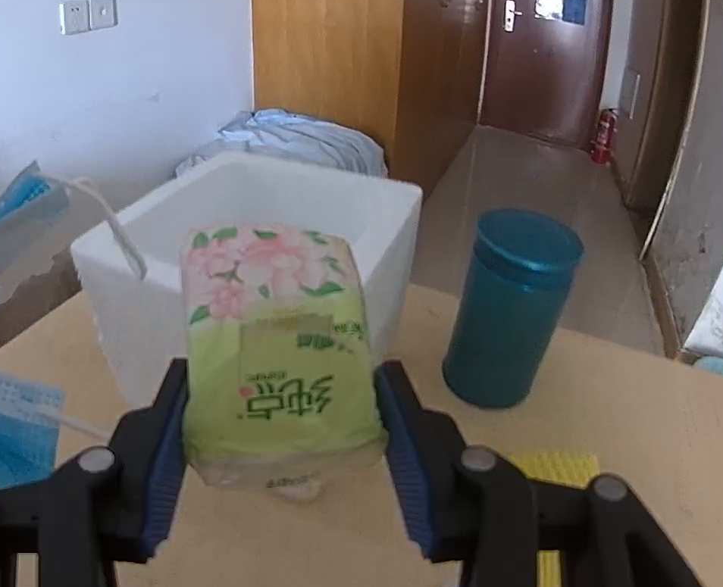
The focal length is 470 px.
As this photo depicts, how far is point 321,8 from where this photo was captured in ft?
4.584

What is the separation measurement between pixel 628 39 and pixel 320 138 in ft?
10.105

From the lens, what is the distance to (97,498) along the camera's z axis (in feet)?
0.210

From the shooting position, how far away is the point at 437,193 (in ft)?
8.287

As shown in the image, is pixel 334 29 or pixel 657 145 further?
pixel 657 145

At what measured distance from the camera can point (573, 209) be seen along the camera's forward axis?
8.396 ft

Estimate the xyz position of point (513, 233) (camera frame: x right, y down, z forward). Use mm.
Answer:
(113, -42, 329)

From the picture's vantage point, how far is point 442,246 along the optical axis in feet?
6.837

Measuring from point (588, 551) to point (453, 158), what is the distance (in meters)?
3.061

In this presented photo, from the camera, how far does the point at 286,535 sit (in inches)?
10.81

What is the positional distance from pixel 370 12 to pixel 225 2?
50.5 cm

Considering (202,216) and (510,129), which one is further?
(510,129)

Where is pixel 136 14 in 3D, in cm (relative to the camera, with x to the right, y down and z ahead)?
(-60.4, -78.0, 101.3)

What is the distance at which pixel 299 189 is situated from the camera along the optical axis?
0.352 meters

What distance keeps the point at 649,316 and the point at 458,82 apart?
5.486 feet

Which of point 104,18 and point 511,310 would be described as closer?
point 511,310

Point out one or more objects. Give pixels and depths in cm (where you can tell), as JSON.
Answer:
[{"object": "green flowered tissue pack", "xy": [276, 335], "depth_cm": 11.0}, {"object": "wooden table", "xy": [664, 494]}, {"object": "mask", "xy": [4, 222], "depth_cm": 11.1}, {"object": "teal canister", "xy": [508, 305], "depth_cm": 32.4}, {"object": "foam box", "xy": [136, 320], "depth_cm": 24.5}]

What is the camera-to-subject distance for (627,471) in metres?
0.325
